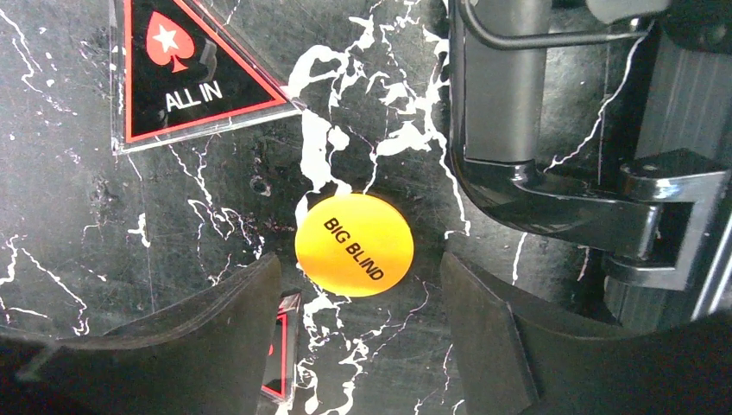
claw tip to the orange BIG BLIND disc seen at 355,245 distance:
0.6cm
